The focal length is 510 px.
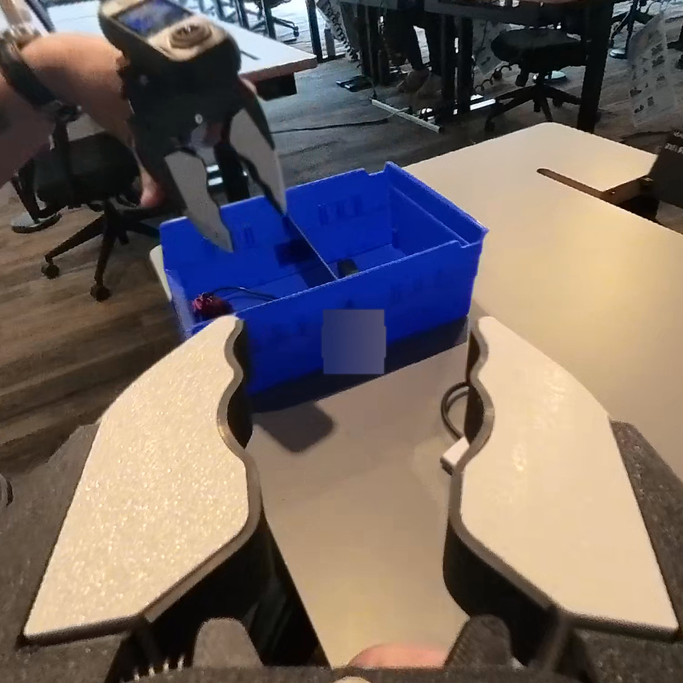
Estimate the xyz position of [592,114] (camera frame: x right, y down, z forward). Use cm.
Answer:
(126.5, -114.2, 250.5)

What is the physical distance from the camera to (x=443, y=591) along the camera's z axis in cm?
32.5

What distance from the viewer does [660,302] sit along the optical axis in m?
0.515

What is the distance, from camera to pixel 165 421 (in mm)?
92

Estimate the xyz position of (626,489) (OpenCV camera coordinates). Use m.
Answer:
(0.044, 0.023, 0.075)

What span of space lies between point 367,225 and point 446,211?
14.5 cm

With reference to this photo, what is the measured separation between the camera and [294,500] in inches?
15.50

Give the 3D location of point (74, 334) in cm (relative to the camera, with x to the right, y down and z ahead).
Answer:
(-102.7, -3.2, 202.9)

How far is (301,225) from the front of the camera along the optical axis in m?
0.616

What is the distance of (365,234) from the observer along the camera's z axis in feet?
2.139

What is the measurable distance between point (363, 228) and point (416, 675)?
2.039ft

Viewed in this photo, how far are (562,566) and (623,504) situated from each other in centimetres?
1.6

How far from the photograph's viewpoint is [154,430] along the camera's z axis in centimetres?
9.0

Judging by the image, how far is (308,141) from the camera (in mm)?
3377

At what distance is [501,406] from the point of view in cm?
9.3
